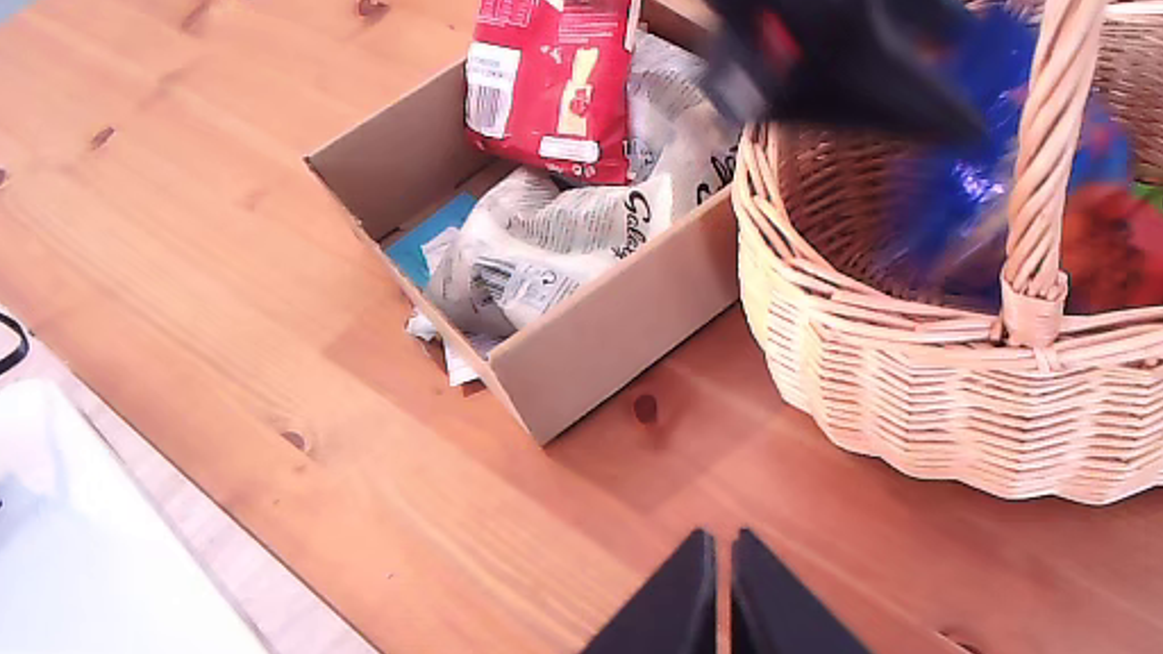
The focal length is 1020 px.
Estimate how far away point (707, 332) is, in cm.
49.2
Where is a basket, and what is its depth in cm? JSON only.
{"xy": [1032, 398], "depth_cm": 32.9}
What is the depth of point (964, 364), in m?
0.324
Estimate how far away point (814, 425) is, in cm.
44.8
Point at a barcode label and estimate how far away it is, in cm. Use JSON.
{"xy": [491, 69], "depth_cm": 52.9}
